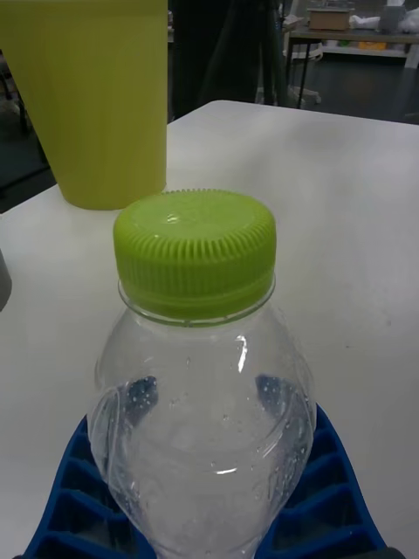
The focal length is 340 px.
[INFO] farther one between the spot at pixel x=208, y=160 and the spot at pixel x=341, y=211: the spot at pixel x=208, y=160
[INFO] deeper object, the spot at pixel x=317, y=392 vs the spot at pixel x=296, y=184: the spot at pixel x=296, y=184
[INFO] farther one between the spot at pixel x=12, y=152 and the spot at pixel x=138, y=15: the spot at pixel x=12, y=152
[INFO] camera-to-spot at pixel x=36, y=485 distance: 22 cm
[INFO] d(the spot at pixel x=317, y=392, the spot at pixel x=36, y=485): 21 cm
